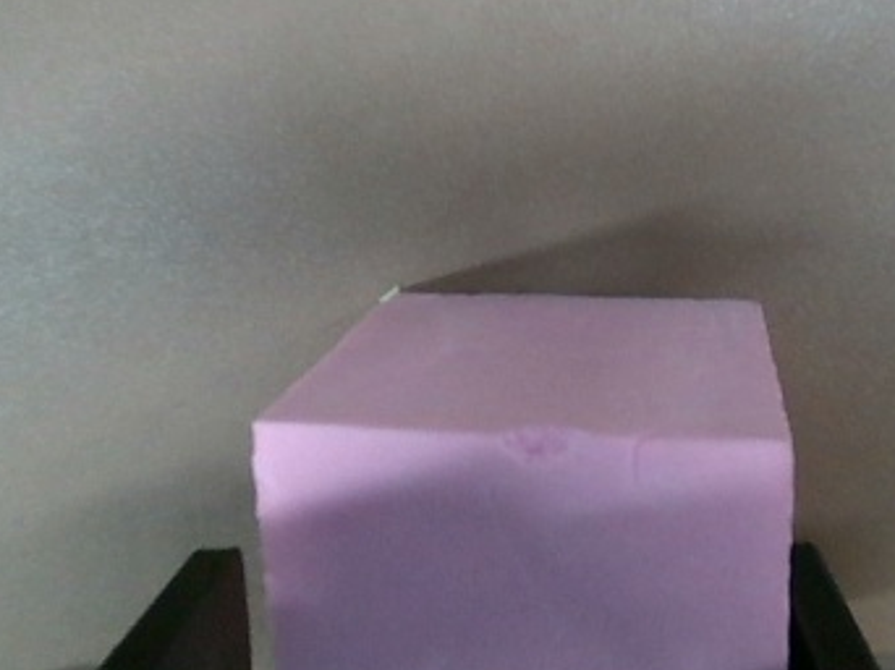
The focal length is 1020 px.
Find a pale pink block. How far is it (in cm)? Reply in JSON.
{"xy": [529, 495], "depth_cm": 11.4}
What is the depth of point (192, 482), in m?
0.182
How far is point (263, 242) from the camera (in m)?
0.173
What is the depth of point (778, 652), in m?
0.116
